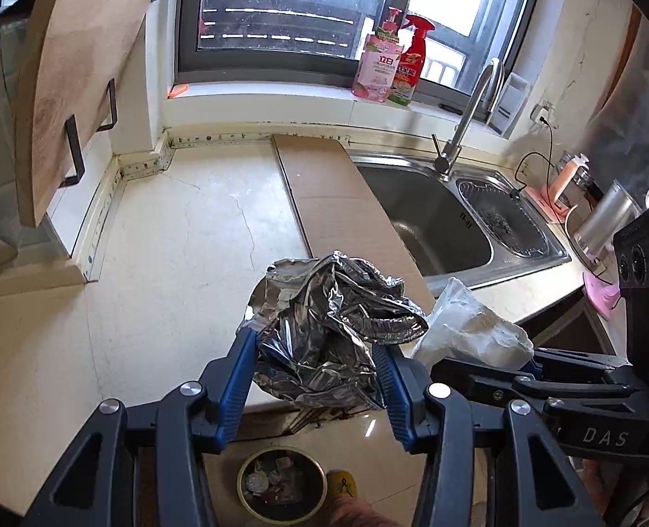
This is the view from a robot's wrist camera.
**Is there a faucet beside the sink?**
Yes, a metal faucet stands beside the sink.

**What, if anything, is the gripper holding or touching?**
The gripper is holding a crumpled piece of shiny silver foil between its blue-padded fingers.

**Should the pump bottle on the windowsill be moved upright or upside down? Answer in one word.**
Upright

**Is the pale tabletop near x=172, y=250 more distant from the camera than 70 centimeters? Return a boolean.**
false

